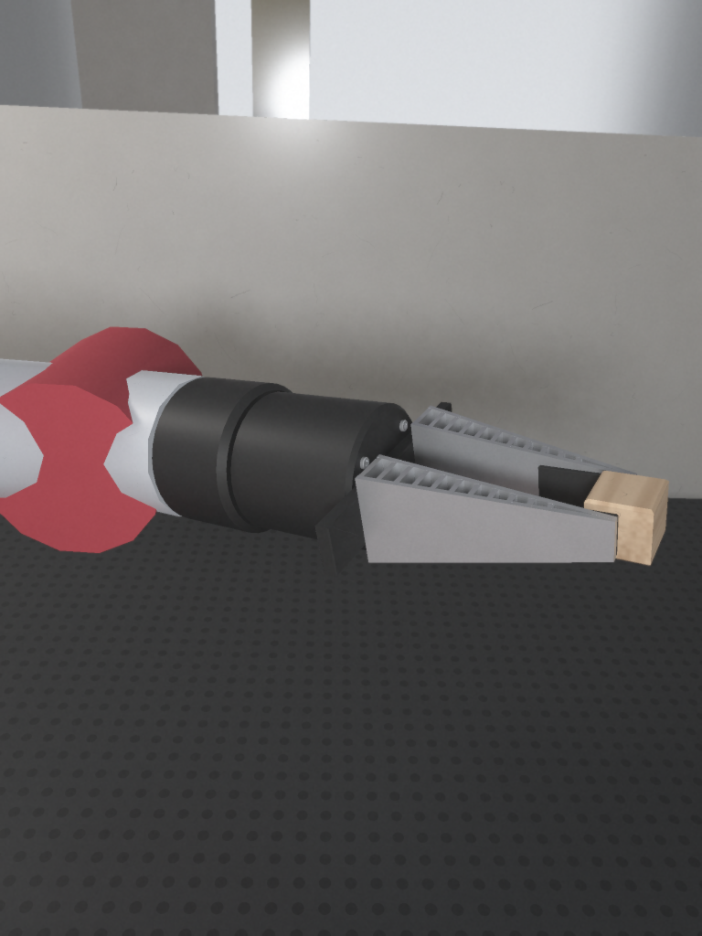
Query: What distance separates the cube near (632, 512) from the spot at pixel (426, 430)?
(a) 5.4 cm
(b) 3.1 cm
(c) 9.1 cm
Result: c
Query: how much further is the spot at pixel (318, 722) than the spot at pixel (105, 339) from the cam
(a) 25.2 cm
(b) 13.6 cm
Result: b
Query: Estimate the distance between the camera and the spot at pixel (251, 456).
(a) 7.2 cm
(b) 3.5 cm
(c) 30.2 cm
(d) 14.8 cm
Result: c
